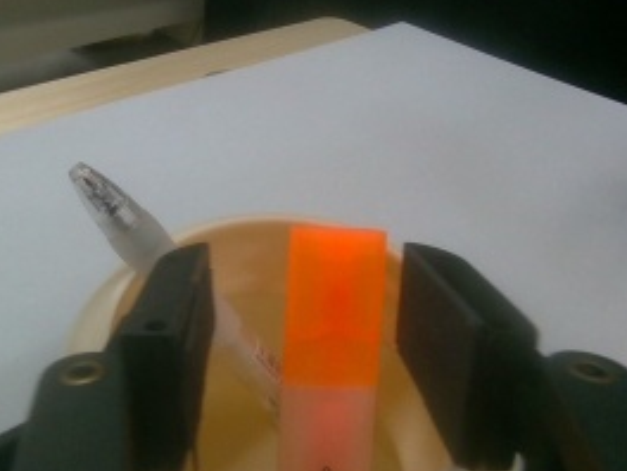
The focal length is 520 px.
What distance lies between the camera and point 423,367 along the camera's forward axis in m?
0.091

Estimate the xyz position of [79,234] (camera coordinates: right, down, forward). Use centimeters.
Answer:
(-12.5, -0.1, 26.4)

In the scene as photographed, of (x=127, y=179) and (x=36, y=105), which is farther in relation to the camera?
(x=36, y=105)

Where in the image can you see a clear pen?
(110, 205)

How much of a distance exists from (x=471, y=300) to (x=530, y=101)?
0.459 metres

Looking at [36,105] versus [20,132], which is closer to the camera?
[20,132]

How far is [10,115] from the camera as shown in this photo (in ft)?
1.263

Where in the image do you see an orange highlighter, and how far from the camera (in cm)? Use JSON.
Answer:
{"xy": [331, 324], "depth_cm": 12.1}

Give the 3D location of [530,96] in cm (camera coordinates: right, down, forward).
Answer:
(19.5, -12.6, 49.7)

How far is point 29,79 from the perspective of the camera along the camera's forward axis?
1520 millimetres

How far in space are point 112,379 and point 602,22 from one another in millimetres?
808

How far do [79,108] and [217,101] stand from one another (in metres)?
0.118

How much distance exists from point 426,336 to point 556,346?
7.79 inches

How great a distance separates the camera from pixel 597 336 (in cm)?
26.9

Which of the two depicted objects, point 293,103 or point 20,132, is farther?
point 293,103

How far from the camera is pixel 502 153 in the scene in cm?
40.5

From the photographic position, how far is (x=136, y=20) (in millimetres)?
1573

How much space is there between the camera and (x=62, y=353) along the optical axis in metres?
0.207

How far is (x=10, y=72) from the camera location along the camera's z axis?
152.2cm
